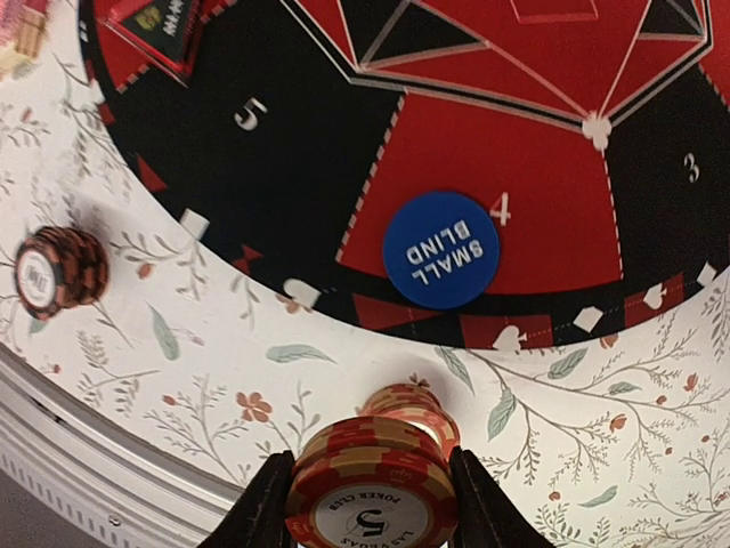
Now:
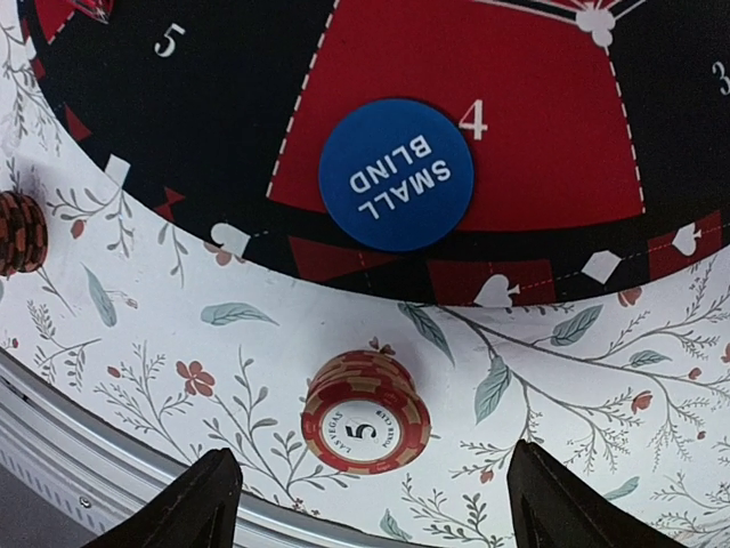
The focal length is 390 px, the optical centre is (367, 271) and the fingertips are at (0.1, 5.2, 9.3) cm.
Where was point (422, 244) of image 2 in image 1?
[458, 304]
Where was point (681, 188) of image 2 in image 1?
[652, 258]
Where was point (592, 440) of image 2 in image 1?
[578, 454]
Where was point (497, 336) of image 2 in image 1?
[508, 372]
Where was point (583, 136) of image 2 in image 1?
[580, 221]
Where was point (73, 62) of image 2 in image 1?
[147, 115]
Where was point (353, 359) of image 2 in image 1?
[398, 390]
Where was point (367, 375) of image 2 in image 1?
[414, 402]
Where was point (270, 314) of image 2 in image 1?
[330, 355]
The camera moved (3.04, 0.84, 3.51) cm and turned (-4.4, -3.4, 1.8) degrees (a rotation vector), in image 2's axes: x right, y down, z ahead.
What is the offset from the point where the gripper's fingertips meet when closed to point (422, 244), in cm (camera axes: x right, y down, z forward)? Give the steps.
Same point in image 1: (458, 304)
Lens distortion: small
Corrected for the turn = (458, 304) rotated by (4.4, 3.4, -1.8) degrees = (483, 271)
Shift in x = 483 - 422 = 61 px
Pixels from centre = 483 - 367 = 116 px
Depth = (focal length · move right - pixels from centre · move ahead) / shift = (390 · 3.04 - 116 · 3.51) / 61 = (1185.6 - 407.16) / 61 = 778.44 / 61 = 12.8 cm
Right of the camera = (x - centre x) · depth / focal length = (422 - 367) · 12.8 / 390 = 1.8 cm
Down from the camera = (y - centre y) · depth / focal length = (244 - 271) · 12.8 / 390 = -0.9 cm
Offset = (right, down, depth) - fingertips = (1.8, -0.9, 12.8) - (0.1, 5.2, 9.3) = (1.7, -6.1, 3.5) cm
Would the fingertips close on that exact spot? no
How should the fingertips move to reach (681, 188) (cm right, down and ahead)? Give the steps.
Same point in image 1: (652, 258)
Lens distortion: too large to triangulate
Estimated depth ≈ 11.2 cm
Right of the camera ≈ 11.9 cm
Down from the camera ≈ -3.1 cm
Offset = (right, down, depth) - fingertips = (11.9, -3.1, 11.2) - (0.1, 5.2, 9.3) = (11.8, -8.3, 1.9) cm
Would the fingertips close on that exact spot? no
